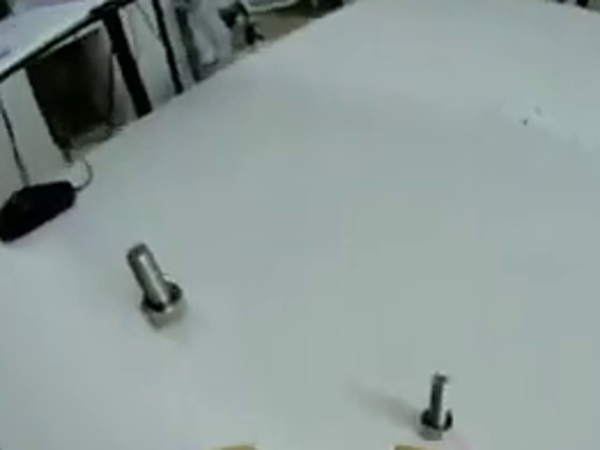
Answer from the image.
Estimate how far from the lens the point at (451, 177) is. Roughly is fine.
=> about 46 cm
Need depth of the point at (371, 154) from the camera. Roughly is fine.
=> about 51 cm
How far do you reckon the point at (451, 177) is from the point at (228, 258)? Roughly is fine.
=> about 22 cm
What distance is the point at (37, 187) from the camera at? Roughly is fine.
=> about 54 cm
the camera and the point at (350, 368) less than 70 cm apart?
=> yep
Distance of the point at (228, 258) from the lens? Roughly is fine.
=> about 42 cm
